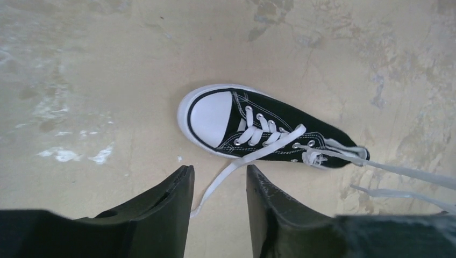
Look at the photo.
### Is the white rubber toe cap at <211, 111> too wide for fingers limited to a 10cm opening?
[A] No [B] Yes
A

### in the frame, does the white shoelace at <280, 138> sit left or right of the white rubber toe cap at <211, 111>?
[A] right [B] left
A

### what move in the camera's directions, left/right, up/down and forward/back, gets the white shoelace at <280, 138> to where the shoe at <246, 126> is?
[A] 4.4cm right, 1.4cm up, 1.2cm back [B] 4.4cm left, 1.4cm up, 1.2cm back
B

